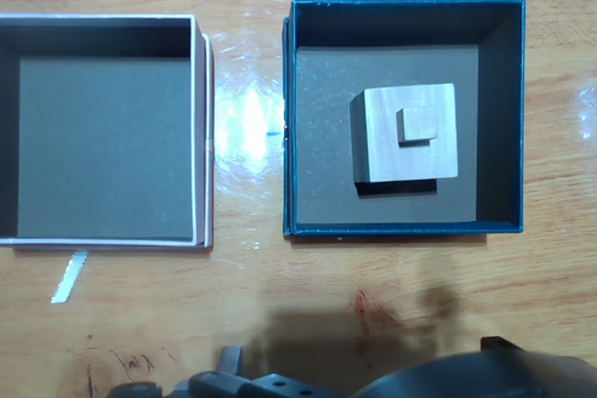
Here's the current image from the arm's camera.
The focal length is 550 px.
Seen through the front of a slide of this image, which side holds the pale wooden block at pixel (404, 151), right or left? right
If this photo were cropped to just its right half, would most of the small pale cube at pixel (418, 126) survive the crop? yes
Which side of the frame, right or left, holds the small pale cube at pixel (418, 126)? right
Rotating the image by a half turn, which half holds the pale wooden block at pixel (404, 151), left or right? left
